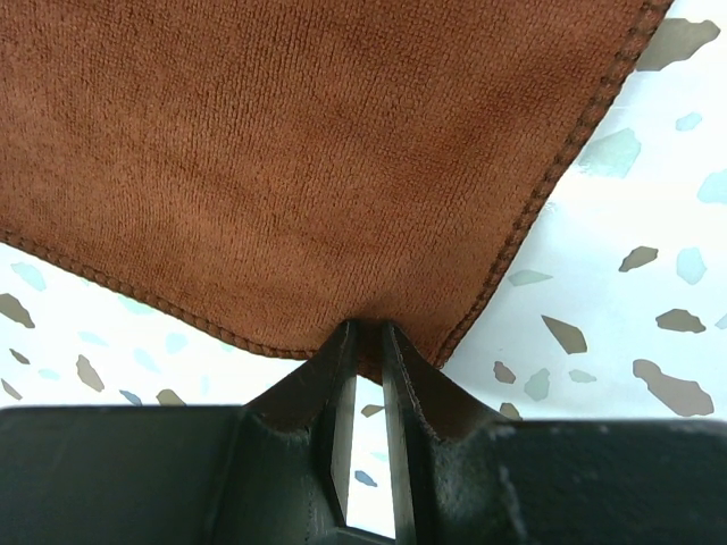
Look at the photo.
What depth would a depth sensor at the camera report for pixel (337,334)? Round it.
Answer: approx. 13 cm
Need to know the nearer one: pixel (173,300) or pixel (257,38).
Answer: pixel (257,38)
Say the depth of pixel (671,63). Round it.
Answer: approx. 10 cm
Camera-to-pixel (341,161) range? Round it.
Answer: approx. 12 cm
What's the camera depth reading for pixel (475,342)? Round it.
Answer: approx. 15 cm
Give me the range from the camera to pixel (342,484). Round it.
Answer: approx. 10 cm
